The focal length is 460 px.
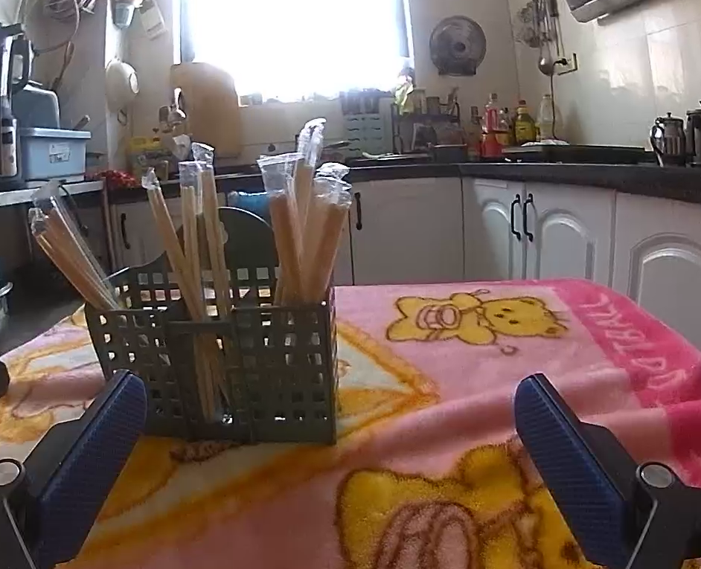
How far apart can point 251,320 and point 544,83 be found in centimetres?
200.2

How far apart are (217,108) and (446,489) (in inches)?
78.55

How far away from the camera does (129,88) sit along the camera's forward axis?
1.645 metres

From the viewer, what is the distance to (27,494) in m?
0.061

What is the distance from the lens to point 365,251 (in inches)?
62.67

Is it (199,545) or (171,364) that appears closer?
(199,545)

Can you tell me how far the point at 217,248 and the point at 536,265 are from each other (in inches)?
39.39

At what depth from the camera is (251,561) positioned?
0.665ft

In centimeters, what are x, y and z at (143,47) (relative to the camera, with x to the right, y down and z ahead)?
(-96.5, -110.2, 177.3)

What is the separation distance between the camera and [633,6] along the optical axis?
1.124 metres

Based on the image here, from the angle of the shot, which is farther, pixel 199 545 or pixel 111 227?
pixel 111 227

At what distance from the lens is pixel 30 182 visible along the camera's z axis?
3.205ft

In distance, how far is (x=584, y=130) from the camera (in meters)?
1.584

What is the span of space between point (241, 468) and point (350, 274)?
1338mm

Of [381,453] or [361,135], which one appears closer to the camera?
[381,453]

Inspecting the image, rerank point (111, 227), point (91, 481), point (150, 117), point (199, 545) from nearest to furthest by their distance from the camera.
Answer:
point (91, 481), point (199, 545), point (111, 227), point (150, 117)

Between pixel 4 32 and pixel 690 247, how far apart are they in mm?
1523

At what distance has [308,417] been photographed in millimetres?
305

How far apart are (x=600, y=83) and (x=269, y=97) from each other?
1.443 metres

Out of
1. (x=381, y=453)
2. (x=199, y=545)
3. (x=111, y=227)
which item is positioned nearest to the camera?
(x=199, y=545)

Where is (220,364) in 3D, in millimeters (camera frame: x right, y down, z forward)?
(-88, 55, 301)

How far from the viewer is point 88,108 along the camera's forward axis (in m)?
1.551

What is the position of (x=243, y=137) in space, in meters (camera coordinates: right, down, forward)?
(-0.490, -0.675, 1.987)
